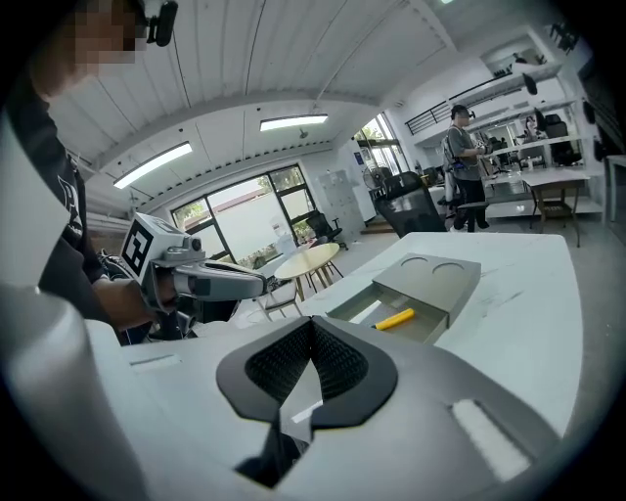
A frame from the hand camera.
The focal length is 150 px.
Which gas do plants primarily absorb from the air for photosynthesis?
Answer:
Carbon dioxide
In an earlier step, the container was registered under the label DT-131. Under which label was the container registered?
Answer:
DT-131
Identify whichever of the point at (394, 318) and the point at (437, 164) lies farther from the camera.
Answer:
point at (437, 164)
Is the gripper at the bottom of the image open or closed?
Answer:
Its fingertips appear closed.
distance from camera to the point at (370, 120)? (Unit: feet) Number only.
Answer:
8.6
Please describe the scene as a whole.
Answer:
A white table in the foreground holds a grey container with an open section, in which a yellow object is visible. A person on the left has a hand-held device bearing a black-and-white marker, and another person stands in the background on the right. The room has a white ceiling with bright lights, large windows, chairs, a round table and further work surfaces.
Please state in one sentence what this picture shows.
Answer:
The picture shows a wide-angle view past a gripper's jaws toward a white table in a bright workspace where two people are present.
